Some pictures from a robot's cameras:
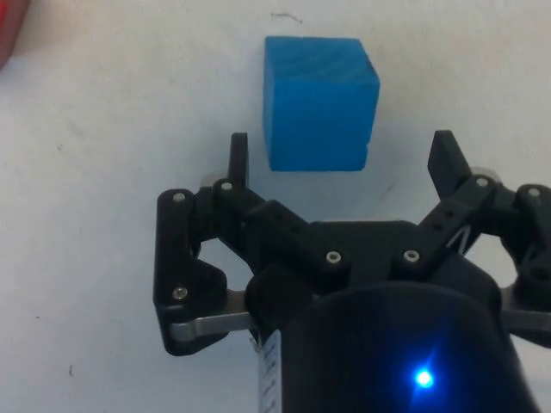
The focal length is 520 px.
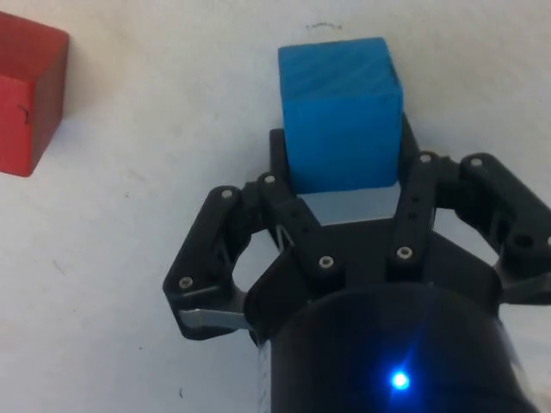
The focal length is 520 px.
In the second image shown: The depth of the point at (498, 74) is 25.6 centimetres.
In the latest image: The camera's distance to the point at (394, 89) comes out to 19.7 centimetres.
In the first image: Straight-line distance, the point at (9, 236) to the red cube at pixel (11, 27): 15.5 centimetres.
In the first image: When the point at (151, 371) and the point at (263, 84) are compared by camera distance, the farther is the point at (151, 371).
